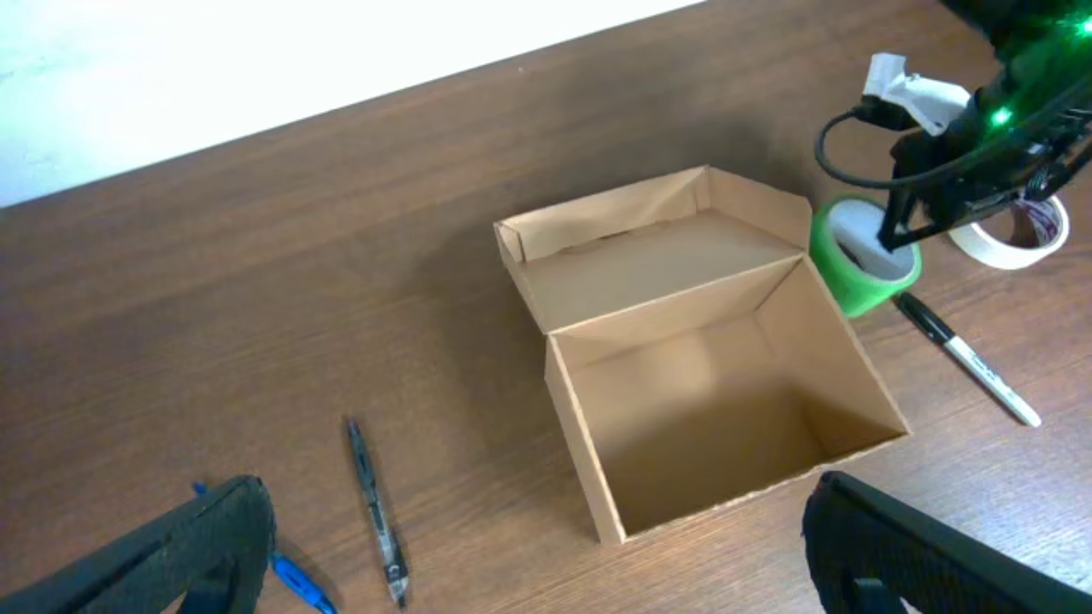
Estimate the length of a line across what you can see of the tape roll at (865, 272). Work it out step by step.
Physical size ≈ 8.3 cm
Edge pixels: (834, 203), (890, 295)
Size in pixels = sqrt((890 - 834)^2 + (295 - 203)^2) = 108 px
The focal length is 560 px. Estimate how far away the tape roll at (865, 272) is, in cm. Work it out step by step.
Depth = focal length * physical size / size in pixels = 560 * 8.3 / 108 = 43.0 cm
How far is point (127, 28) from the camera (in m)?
0.421
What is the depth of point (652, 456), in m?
0.424
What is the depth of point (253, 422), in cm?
43.4
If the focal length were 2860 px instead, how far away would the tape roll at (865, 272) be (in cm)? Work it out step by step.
Depth = focal length * physical size / size in pixels = 2860 * 8.3 / 108 = 219.8 cm
